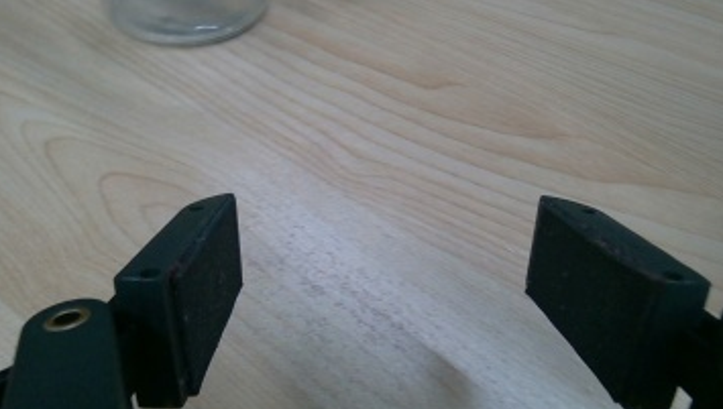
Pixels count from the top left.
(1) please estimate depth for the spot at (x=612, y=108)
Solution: Roughly 20.3cm.
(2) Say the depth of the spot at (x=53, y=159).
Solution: Roughly 15.3cm.
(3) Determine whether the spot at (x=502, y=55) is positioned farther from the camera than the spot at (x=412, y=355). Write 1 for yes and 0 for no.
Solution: 1
